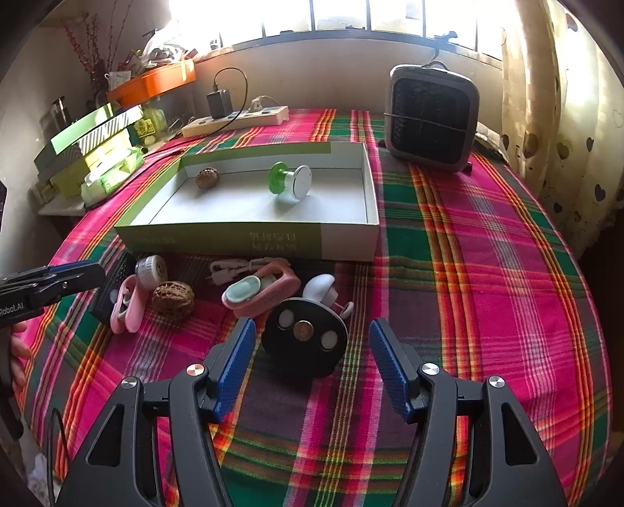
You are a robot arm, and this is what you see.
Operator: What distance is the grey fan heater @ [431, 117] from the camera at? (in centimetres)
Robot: About 21.4 centimetres.
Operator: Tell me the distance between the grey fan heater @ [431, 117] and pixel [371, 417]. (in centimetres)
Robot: About 29.2 centimetres.
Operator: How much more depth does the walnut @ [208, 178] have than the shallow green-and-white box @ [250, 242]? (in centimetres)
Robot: About 8.2 centimetres.
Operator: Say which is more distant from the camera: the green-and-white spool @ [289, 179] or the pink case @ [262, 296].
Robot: The green-and-white spool.
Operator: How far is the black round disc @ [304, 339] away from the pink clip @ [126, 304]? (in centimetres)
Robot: About 14.6 centimetres.
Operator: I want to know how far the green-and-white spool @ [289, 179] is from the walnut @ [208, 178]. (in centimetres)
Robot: About 11.2 centimetres.
